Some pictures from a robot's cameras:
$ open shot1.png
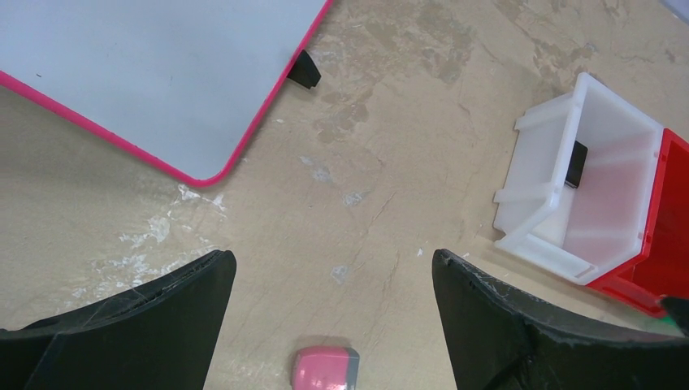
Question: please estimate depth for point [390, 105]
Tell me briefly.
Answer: About 35.0 cm from the camera.

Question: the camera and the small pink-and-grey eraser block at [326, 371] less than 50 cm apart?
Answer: Yes

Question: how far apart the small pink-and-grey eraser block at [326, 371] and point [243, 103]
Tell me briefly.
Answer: Approximately 22.5 cm.

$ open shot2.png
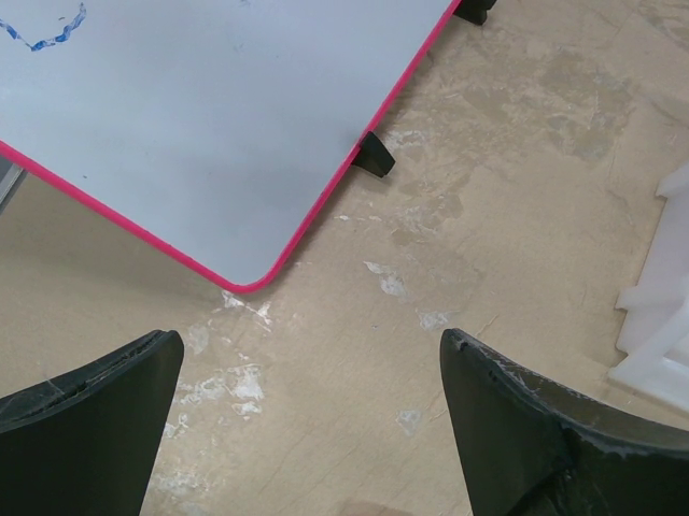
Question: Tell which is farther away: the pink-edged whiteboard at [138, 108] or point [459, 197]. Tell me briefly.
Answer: That's point [459, 197].

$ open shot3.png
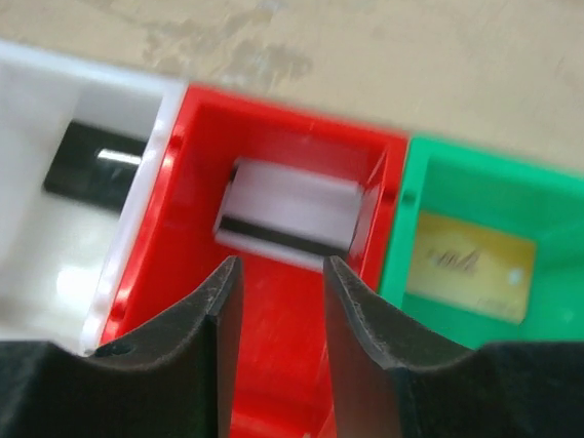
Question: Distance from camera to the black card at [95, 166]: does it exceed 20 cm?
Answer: Yes

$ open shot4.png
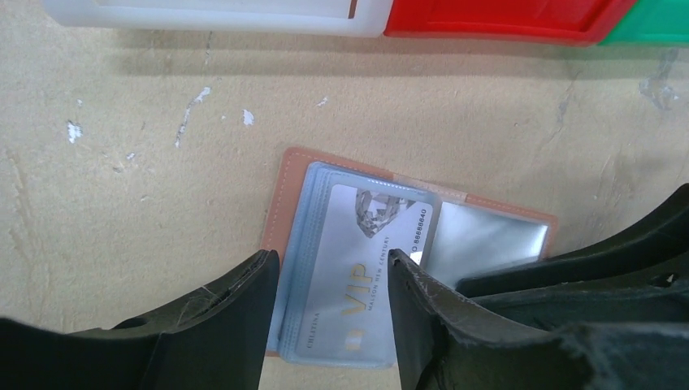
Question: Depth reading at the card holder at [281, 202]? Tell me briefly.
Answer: About 17.2 cm.

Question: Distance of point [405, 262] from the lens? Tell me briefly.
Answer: Depth: 12.0 cm.

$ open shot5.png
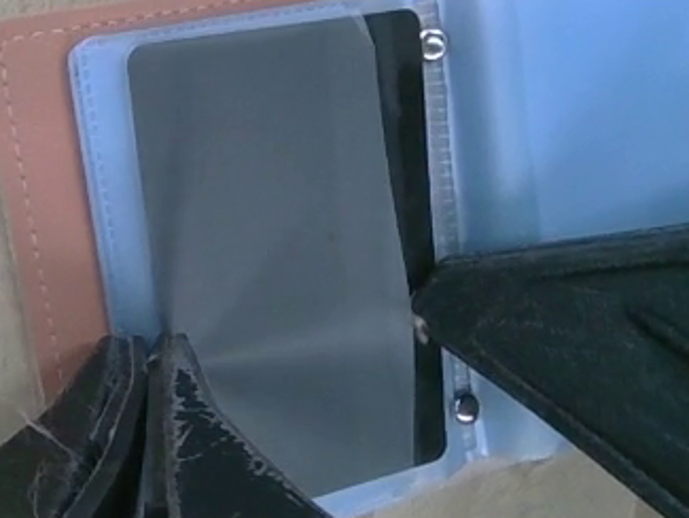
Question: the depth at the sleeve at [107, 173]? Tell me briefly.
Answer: It's roughly 14.4 cm from the lens.

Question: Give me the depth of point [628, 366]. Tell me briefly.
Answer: Around 16.0 cm.

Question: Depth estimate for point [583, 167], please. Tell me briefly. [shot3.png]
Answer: Roughly 30.7 cm.

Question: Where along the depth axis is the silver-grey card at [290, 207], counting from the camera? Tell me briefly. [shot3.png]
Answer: It's about 29.7 cm away.

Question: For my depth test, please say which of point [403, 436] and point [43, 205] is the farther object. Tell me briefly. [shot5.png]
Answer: The more distant is point [403, 436].

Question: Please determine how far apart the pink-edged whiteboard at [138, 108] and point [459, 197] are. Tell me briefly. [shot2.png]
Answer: It comes to 21.9 cm.

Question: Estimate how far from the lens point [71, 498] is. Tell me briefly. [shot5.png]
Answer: It's 8.0 cm away.

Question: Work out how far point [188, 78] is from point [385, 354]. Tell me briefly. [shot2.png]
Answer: My estimate is 21.0 cm.

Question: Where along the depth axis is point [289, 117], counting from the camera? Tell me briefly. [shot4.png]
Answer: 16.9 cm, roughly.

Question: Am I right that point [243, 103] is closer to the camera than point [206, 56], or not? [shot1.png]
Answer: No

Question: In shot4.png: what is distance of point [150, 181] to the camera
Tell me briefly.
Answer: It's about 15.5 cm away.

